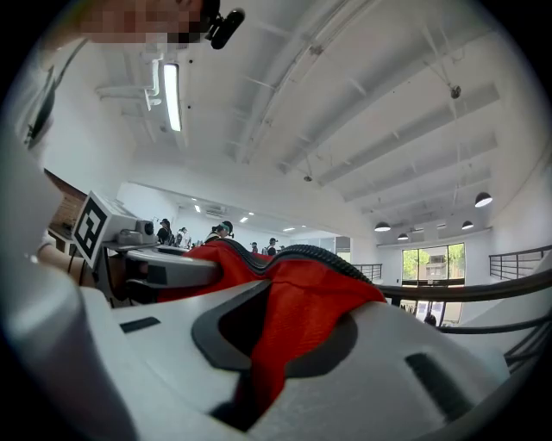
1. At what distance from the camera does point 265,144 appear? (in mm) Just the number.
3054
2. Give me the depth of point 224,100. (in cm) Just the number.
180
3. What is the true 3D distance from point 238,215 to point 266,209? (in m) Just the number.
3.05
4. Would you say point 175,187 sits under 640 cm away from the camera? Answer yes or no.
yes
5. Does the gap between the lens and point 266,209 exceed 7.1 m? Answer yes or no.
no
